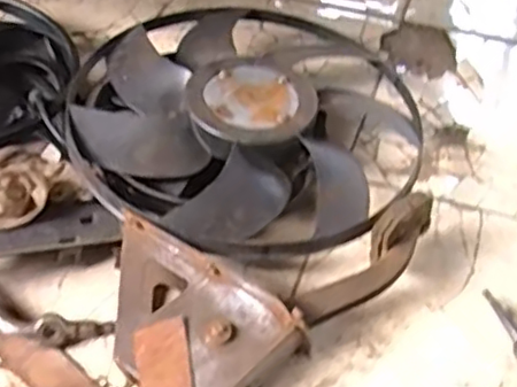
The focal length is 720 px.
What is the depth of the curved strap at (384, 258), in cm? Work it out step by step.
Edge pixels: (306, 324), (432, 199)
Physical size ~ 19.9 cm
Size in pixels = sqrt((432 - 306)**2 + (324 - 199)**2) = 177 px
Depth = focal length * physical size / size in pixels = 720 * 19.9 / 177 = 80.9 cm
